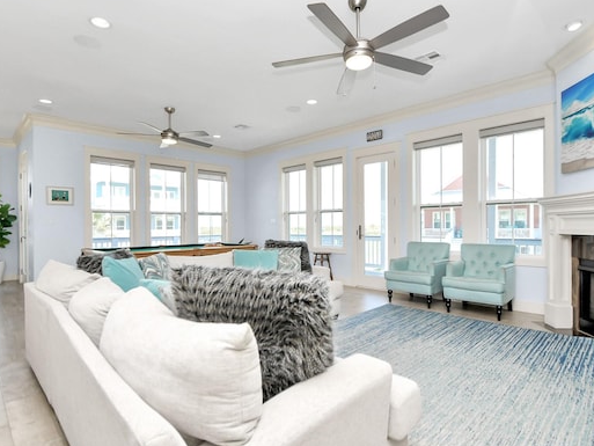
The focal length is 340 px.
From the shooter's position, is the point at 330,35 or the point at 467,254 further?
the point at 467,254

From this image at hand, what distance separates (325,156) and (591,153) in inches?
159

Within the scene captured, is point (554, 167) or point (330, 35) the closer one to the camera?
point (330, 35)

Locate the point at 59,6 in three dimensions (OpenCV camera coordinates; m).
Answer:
(-1.87, -1.71, 2.81)

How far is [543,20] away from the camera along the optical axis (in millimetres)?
2927

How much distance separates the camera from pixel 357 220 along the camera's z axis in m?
6.04

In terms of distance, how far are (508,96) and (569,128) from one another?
101cm

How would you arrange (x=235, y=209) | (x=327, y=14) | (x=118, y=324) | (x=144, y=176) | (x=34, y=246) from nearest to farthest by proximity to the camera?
(x=118, y=324)
(x=327, y=14)
(x=34, y=246)
(x=144, y=176)
(x=235, y=209)

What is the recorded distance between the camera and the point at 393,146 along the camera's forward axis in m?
5.45

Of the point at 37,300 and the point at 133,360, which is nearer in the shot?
the point at 133,360

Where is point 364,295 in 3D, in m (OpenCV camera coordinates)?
(1.02, 1.10, 5.17)

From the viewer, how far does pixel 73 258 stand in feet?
19.2

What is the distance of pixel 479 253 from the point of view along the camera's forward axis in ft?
14.3

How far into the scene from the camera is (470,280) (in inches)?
158

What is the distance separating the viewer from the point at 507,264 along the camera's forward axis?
160 inches

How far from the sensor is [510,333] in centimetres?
331

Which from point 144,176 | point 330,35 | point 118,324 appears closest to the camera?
point 118,324

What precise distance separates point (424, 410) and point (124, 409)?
176 cm

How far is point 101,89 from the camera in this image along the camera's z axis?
4498 millimetres

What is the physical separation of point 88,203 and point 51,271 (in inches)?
161

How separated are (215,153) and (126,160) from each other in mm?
1888

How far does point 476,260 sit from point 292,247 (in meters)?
2.39

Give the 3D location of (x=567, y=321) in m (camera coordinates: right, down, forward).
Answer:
(2.77, 1.01, 3.42)
